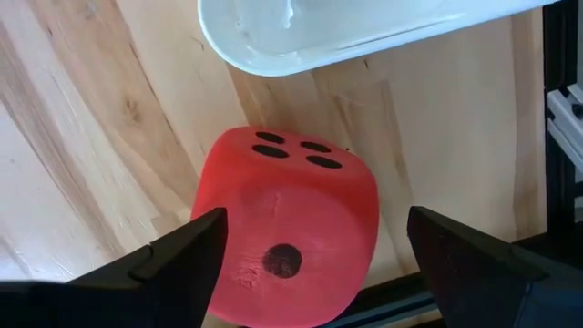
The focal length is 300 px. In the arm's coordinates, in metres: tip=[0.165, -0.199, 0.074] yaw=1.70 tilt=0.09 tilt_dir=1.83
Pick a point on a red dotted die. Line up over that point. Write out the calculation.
Red dotted die: pixel (287, 238)
Spot straight below the gripper: (320, 215)
Gap right in the image ≈ -0.012 m
Gap up in the image ≈ -0.008 m
Image right, in the arm's axes = (cos(yaw), sin(yaw)) = (cos(1.70), sin(1.70)) = (-0.129, 0.992)
Image up, in the arm's axes = (-sin(yaw), cos(yaw)) = (-0.992, -0.129)
Move = gap right * image right + gap up * image up = -0.012 * (-0.129, 0.992) + (-0.008) * (-0.992, -0.129) = (0.009, -0.011) m
Goal = tip + move = (0.165, -0.199) + (0.009, -0.011) = (0.174, -0.210) m
Length of the move = sqrt(0.009^2 + (-0.011)^2) = 0.014 m
Lined up to begin with (within 0.02 m)? 0.014 < 0.02, so yes
